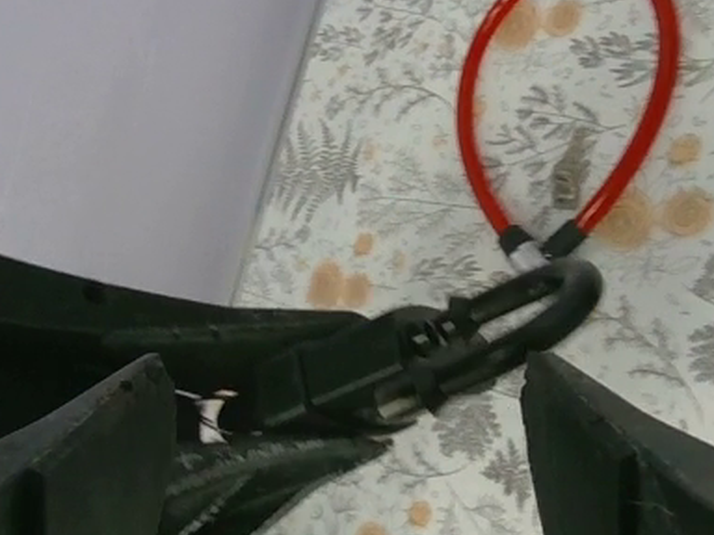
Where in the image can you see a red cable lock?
[568, 90]

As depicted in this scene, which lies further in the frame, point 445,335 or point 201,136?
point 201,136

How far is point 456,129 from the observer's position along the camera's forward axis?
24.03 inches

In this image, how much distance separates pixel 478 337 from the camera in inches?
8.10

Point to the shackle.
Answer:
[534,311]

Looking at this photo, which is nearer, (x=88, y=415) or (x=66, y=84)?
(x=88, y=415)

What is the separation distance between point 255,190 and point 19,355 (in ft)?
2.170

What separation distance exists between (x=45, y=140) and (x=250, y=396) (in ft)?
1.892

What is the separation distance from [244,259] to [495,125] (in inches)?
12.34

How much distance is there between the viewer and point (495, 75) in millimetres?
600

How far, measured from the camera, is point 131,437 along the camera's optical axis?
119 millimetres

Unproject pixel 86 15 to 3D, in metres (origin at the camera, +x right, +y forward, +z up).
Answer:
(-0.246, 0.726, 0.229)

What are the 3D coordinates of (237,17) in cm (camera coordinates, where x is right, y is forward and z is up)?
(-12.3, 82.2, 25.6)

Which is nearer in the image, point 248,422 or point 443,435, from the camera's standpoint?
point 248,422

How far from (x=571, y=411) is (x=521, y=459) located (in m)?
0.428

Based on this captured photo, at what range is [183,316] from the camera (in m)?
0.237

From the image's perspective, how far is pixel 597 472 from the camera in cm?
10.3

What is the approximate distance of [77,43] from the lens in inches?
28.63

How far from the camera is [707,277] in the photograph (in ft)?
1.498
